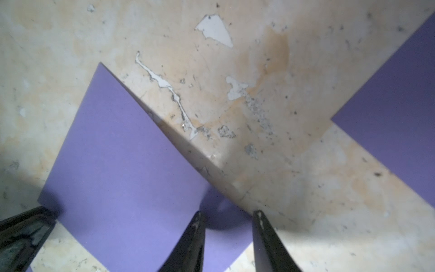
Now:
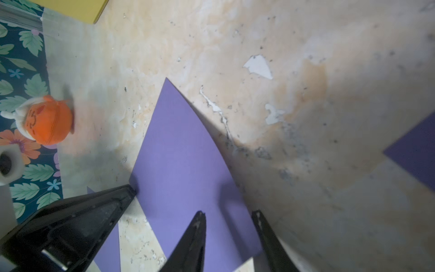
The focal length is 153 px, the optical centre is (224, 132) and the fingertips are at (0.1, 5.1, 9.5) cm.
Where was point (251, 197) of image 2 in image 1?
[217, 179]
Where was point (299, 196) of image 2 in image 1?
[264, 168]
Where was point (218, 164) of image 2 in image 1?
[169, 154]
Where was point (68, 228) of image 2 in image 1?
out of view
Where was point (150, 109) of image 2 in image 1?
[49, 86]
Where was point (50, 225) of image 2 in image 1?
out of view
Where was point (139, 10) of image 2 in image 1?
out of view
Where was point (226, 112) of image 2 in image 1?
[178, 87]
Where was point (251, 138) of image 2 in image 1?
[212, 117]
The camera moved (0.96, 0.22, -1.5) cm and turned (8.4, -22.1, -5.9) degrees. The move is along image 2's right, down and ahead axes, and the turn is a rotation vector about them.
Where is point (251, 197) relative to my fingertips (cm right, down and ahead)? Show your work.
Match in image 1: (217, 179)
Lens distortion: small
With the camera's turn undone = (217, 179) rotated by (-8.4, 22.1, 5.9) degrees = (273, 211)
Disparity in x = 273 − 251 = 22 px
Pixels from centre = 273 − 224 = 49 px
Depth = (focal length × move right − pixels from centre × move ahead) ÷ disparity = (153 × 0.96 − 49 × (-1.5)) ÷ 22 = (146.88 − (-73.5)) ÷ 22 = 220.38 ÷ 22 = 10.0 cm
Right of the camera ≈ 1.8 cm
Down from the camera ≈ 4.0 cm
From the fingertips = (right, down, depth) − fingertips = (1.8, 4.0, 10.0) − (0.1, 5.1, 9.5) = (1.7, -1.1, 0.5) cm
Between the fingers? maybe
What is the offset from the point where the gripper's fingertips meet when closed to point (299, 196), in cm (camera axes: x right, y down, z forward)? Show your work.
Match in image 1: (264, 168)
Lens distortion: small
With the camera's turn undone = (264, 168) rotated by (-8.4, 22.1, 5.9) degrees = (336, 212)
Disparity in x = 336 − 299 = 37 px
Pixels from centre = 336 − 224 = 112 px
Depth = (focal length × move right − pixels from centre × move ahead) ÷ disparity = (153 × 0.96 − 112 × (-1.5)) ÷ 37 = (146.88 − (-168)) ÷ 37 = 314.88 ÷ 37 = 8.5 cm
Right of the camera ≈ 4.2 cm
Down from the camera ≈ 3.3 cm
From the fingertips = (right, down, depth) − fingertips = (4.2, 3.3, 8.5) − (0.1, 5.1, 9.5) = (4.1, -1.8, -1.0) cm
Between the fingers? no
